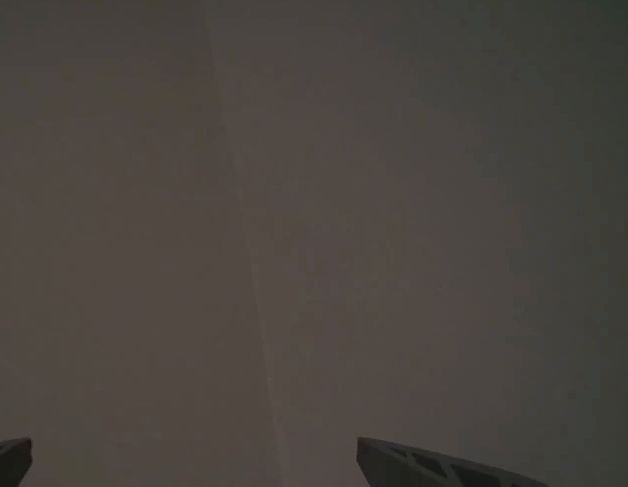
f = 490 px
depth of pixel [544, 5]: 27 cm
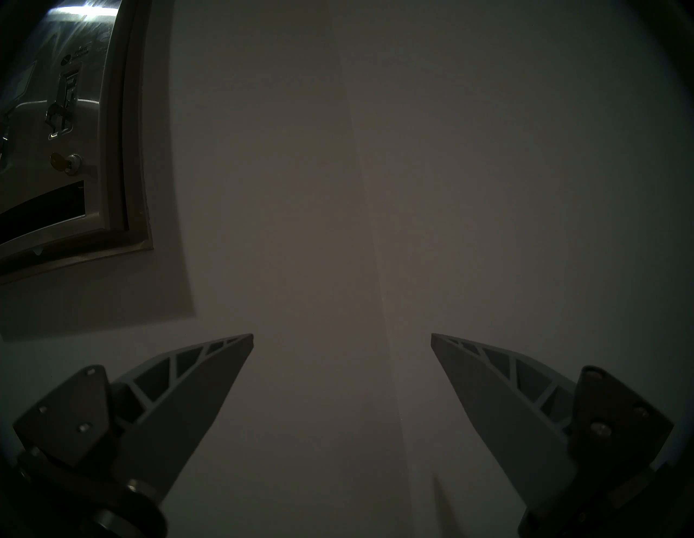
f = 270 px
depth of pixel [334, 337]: 31 cm
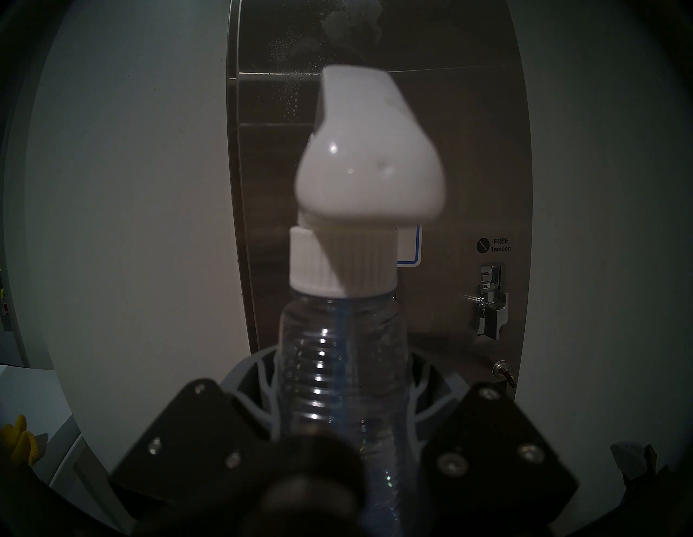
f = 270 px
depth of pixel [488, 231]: 27 cm
